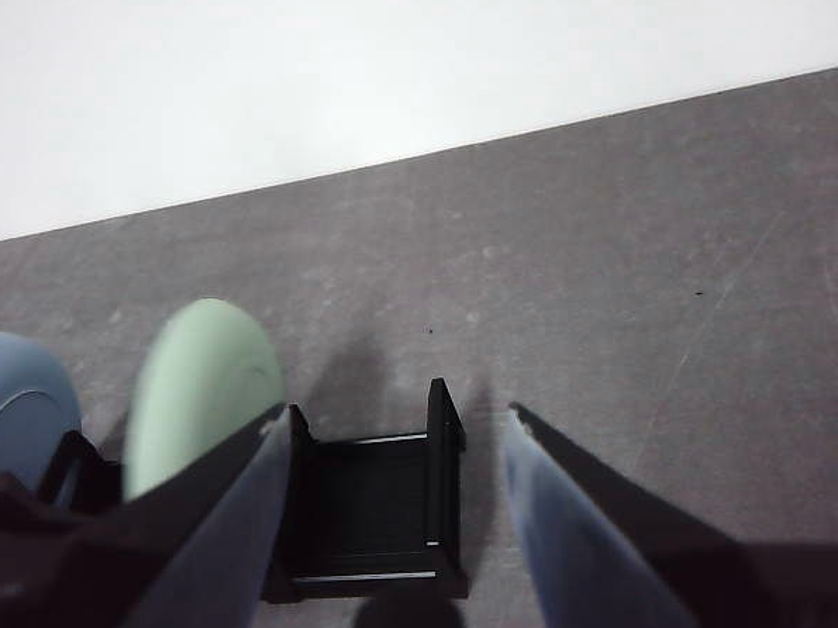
How much left-right adjustment before the fingers are lined up with the green plate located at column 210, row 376? Measure in centimetres. 10.4 centimeters to the left
How far forward must the end effector still travel before its fingertips draw level with the green plate? Measure in centimetres. Approximately 19.9 centimeters
